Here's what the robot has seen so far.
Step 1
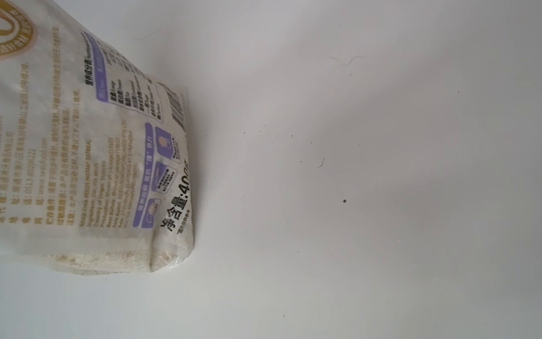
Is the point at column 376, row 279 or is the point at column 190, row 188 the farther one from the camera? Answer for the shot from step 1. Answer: the point at column 190, row 188
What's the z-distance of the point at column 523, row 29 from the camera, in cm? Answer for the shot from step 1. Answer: 17.3 cm
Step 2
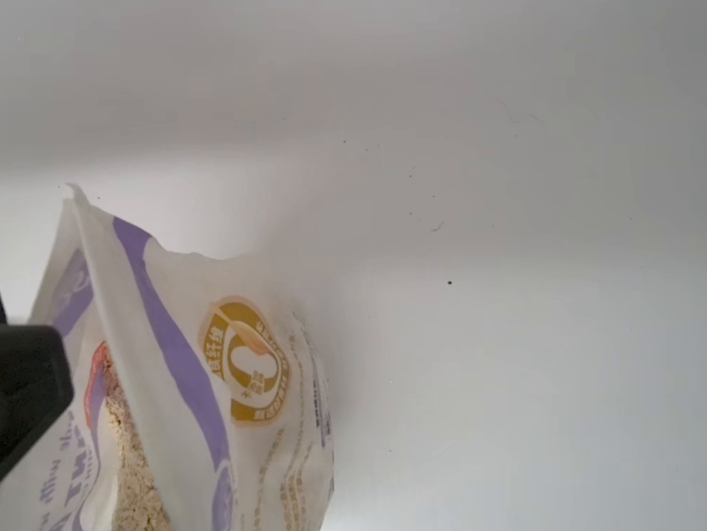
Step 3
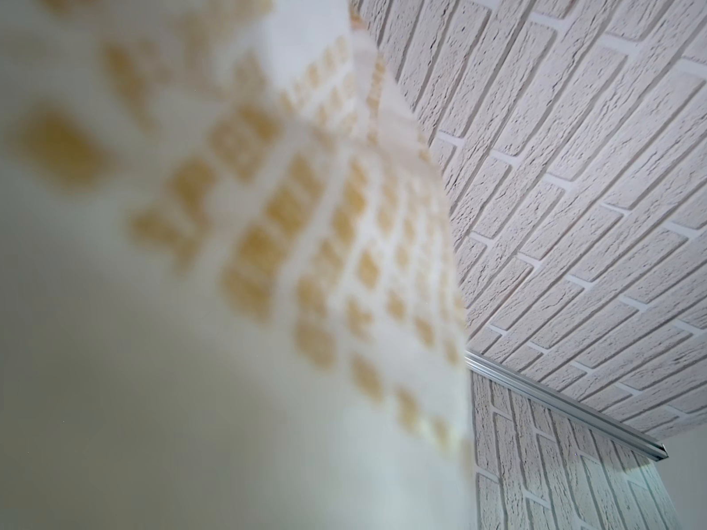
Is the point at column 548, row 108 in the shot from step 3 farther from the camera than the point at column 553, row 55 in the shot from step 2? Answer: yes
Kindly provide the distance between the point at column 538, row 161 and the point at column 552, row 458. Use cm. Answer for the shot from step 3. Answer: 54.3 cm
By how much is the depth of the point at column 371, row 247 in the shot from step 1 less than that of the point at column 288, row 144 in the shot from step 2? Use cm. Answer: 12.1 cm
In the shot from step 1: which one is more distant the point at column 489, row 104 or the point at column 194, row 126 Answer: the point at column 194, row 126
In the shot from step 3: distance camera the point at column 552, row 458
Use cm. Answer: 65.3 cm
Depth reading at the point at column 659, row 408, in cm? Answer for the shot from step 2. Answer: 28.5 cm
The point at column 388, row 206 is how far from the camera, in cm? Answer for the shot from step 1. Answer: 18.6 cm
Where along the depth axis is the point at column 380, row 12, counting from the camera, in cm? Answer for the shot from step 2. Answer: 32.2 cm
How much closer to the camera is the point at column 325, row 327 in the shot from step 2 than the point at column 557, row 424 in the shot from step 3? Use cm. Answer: 43.4 cm
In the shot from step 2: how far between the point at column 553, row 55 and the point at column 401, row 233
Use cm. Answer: 12.0 cm
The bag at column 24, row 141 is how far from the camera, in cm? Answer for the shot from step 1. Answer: 16.8 cm
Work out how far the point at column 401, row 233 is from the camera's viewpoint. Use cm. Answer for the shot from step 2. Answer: 29.8 cm
